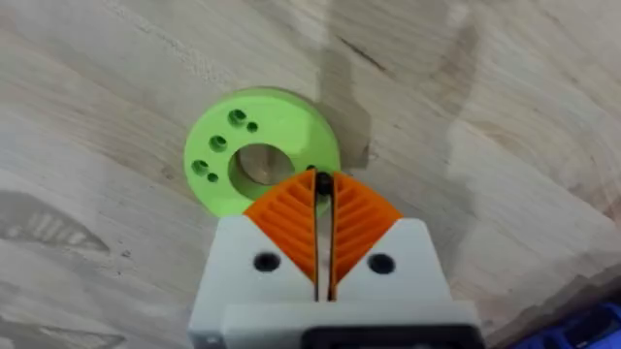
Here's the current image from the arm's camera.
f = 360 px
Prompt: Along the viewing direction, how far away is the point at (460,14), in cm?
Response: 17.3 cm

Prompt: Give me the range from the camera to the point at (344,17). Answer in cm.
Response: 17.6 cm

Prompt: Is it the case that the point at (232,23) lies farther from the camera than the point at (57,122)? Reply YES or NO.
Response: NO

